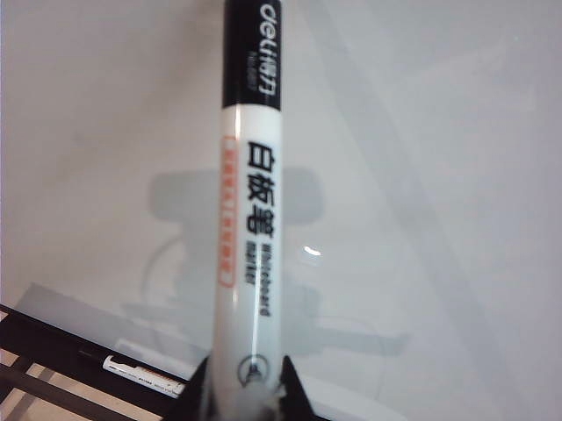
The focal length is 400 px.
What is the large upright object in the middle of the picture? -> A whiteboard marker
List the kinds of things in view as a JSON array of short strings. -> ["whiteboard marker", "white surface", "black ledge", "gripper"]
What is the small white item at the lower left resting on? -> A black ledge
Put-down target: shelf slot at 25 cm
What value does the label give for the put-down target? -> 25 cm
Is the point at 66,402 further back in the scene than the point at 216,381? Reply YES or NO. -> YES
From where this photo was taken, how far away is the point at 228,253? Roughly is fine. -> The depth is 9 centimetres.
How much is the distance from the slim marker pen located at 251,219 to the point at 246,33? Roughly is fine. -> Close to 4 centimetres.
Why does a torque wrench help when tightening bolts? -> It lets you tighten a bolt to a set torque, so it is neither too loose nor too tight.
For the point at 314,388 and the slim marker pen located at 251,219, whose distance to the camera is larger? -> That would be the point at 314,388.
